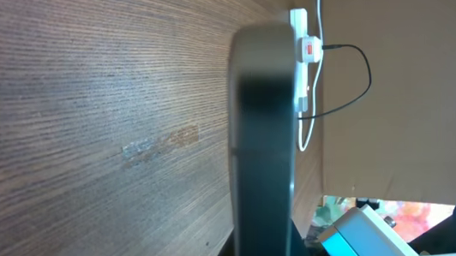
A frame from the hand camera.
the phone at (357, 253) ahead of fingertips along the tool axis (cm): 0.7
the phone at (357, 253) lateral side relative to the gripper: right
Tool tip up/down in camera frame to the phone at (357, 253): down
